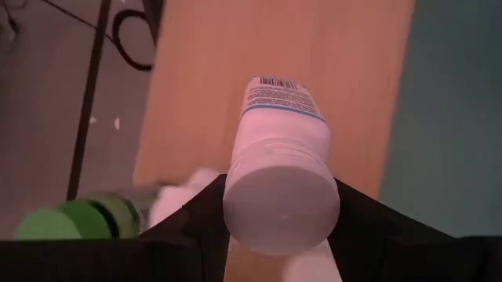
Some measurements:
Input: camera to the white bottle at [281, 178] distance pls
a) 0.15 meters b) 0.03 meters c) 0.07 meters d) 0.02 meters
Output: c)
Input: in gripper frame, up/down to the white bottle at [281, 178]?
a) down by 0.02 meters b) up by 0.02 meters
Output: b)
